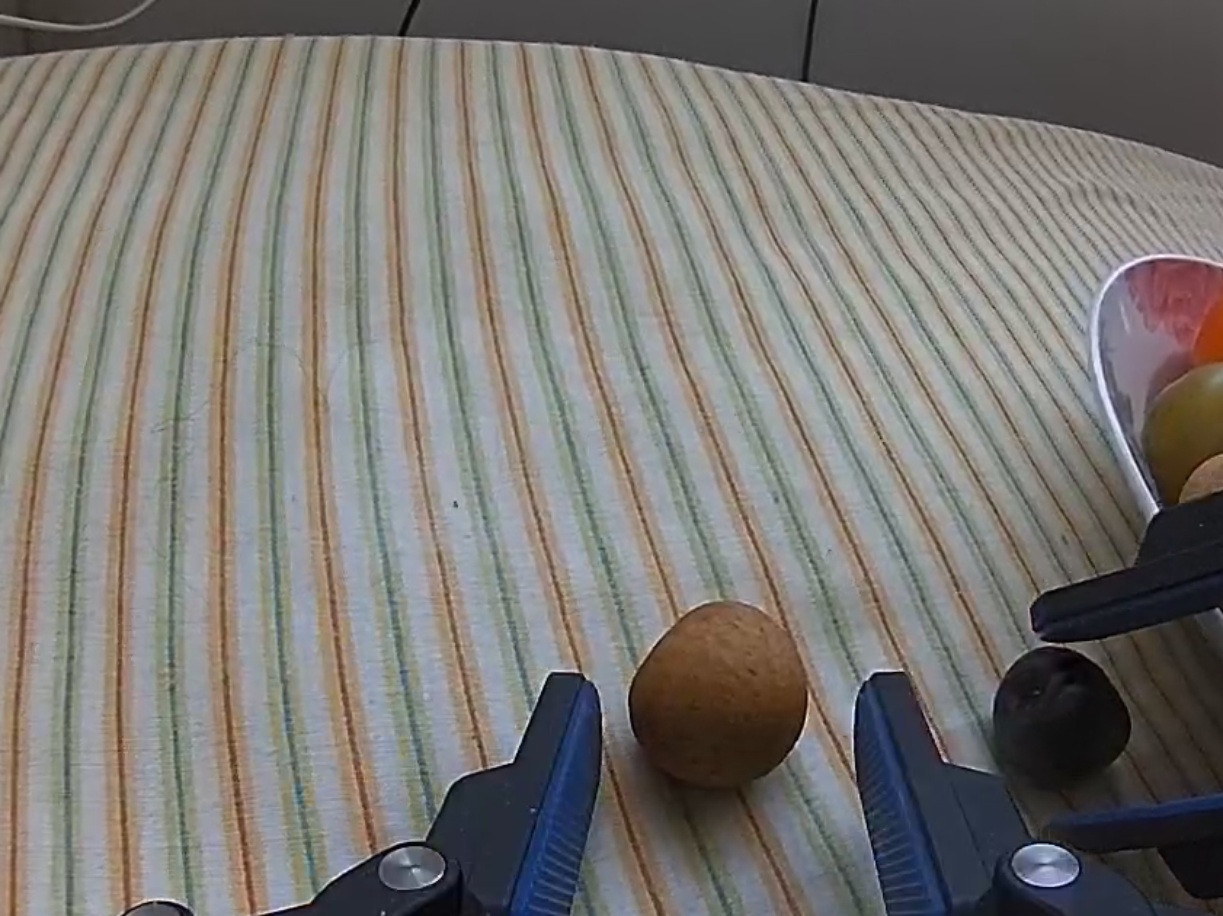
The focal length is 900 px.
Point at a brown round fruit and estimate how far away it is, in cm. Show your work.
Location: (719, 694)
Endpoints: (669, 777), (775, 617)
Apparent size = √((775 − 669)² + (777 − 617)²) = 192 px
Real size ≈ 2.7 cm
Distance from the camera = focal length × real size ÷ apparent size = 900 × 2.7 ÷ 192 = 12.7 cm
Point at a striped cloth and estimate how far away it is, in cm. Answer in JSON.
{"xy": [237, 406], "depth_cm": 14.6}
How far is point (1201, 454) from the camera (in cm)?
15.6
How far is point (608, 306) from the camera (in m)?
0.189
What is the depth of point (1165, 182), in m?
0.343
